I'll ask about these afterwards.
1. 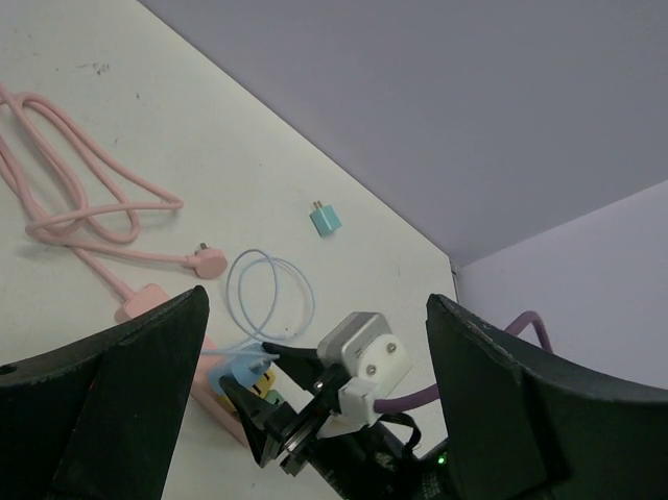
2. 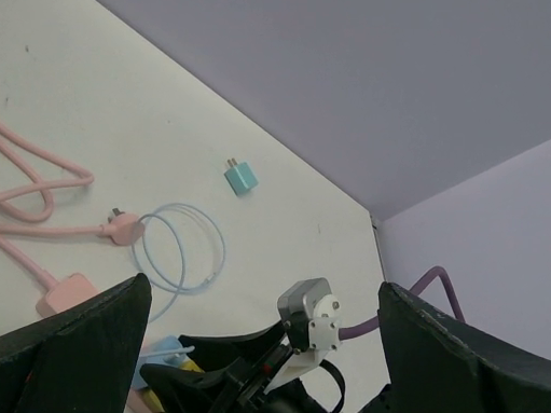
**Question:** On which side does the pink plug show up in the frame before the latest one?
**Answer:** left

